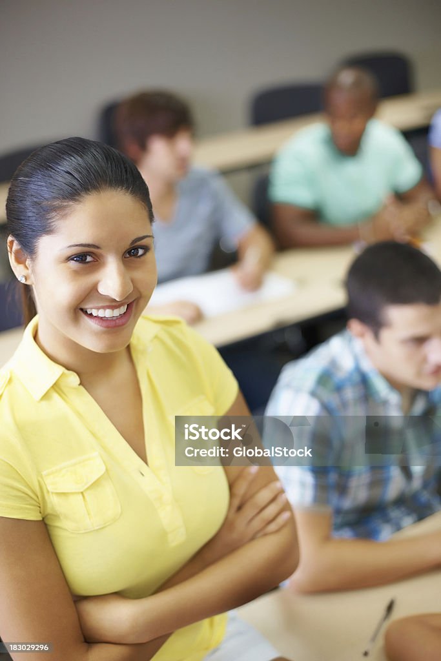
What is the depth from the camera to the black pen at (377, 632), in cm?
99.4
